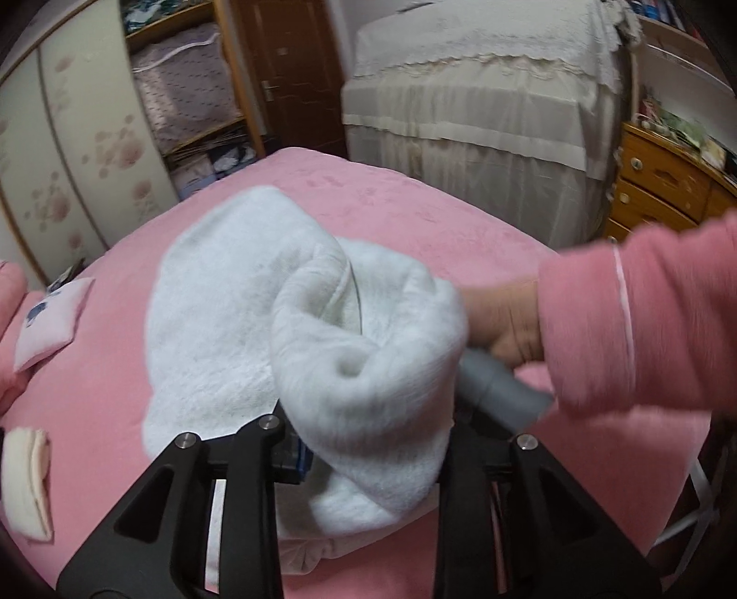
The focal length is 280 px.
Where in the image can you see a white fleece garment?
[258, 322]

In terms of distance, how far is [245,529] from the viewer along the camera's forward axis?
0.144ft

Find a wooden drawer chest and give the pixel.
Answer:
[663,184]

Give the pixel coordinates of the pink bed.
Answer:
(392, 202)

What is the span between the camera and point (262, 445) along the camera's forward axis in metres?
0.073

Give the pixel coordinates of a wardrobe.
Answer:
(69, 138)

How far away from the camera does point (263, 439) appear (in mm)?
75

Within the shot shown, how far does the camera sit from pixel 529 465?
62mm

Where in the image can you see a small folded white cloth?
(25,484)

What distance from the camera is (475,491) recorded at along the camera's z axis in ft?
0.190
